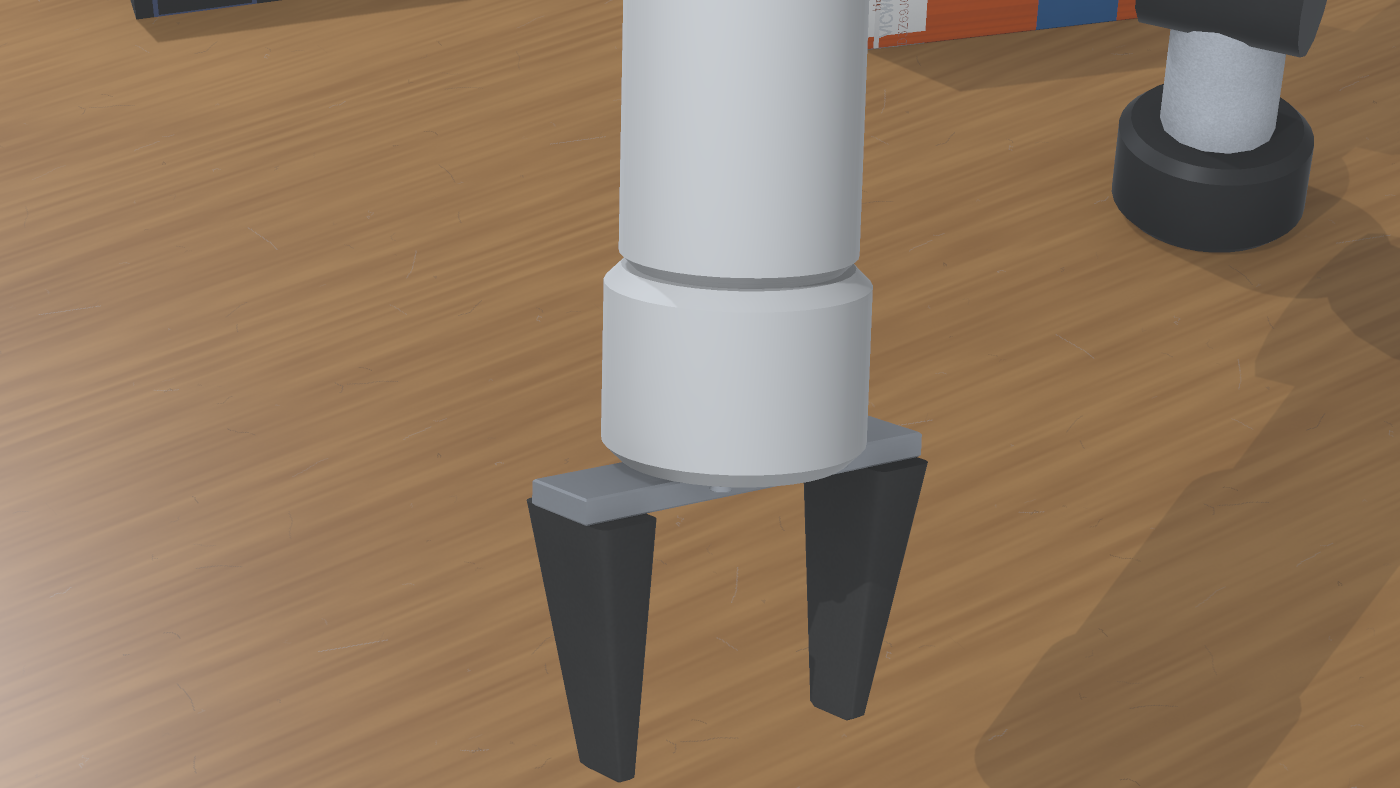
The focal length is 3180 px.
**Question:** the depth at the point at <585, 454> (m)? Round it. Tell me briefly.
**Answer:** The camera is 1.03 m from the point at <585, 454>.

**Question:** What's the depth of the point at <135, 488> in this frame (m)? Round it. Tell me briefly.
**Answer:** 1.01 m, roughly.

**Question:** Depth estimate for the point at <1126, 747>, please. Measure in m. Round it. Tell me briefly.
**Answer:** Around 0.92 m.

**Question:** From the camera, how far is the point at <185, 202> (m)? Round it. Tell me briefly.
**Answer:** Estimated at 1.14 m.

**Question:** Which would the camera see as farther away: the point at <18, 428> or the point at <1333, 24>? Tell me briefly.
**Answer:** That would be the point at <1333, 24>.

